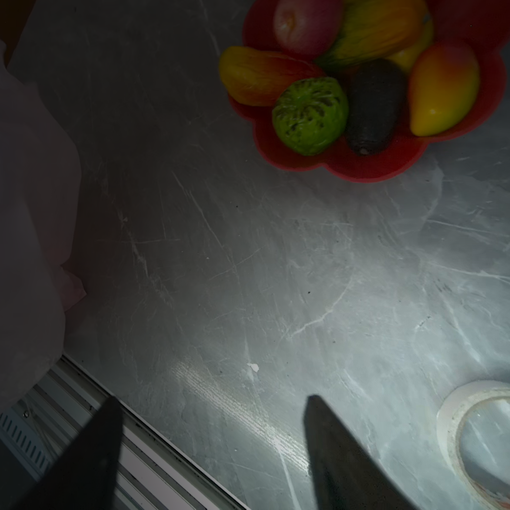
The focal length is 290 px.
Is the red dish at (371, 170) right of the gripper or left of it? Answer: right
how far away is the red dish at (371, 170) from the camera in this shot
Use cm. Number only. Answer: 26.6
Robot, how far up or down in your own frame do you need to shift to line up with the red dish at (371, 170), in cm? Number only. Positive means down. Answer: -2.7
